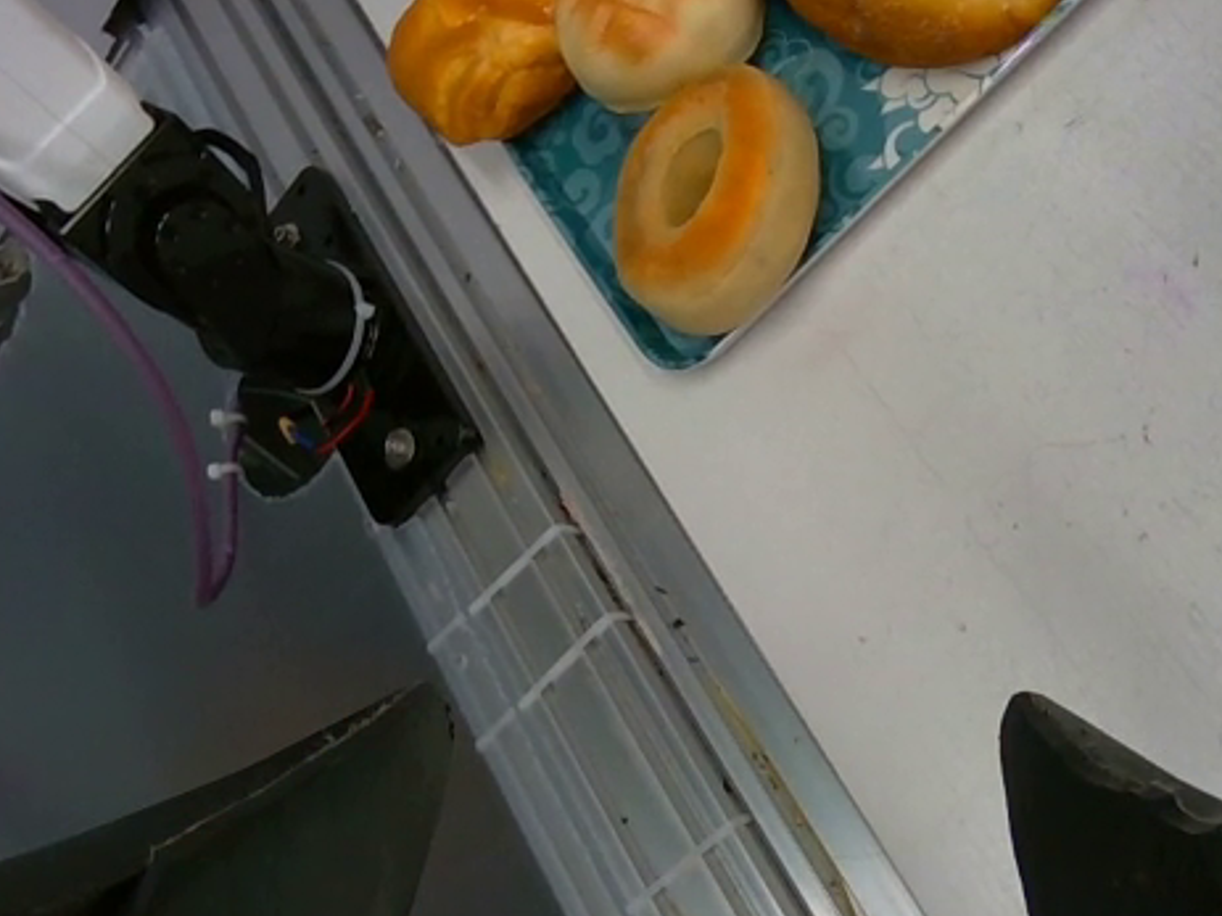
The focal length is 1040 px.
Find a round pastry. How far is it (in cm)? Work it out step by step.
Pixel: (716, 212)
Endpoints: (641, 302), (793, 99)
Apparent size = sqrt((793 - 641)^2 + (302 - 99)^2) = 254 px
True size: about 8.8 cm
Distance from the camera = focal length * true size / apparent size = 1040 * 8.8 / 254 = 36.0 cm
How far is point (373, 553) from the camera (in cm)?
50.5
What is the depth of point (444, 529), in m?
0.485
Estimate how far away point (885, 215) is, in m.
0.383
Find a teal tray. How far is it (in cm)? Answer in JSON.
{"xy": [880, 117], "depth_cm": 38.2}
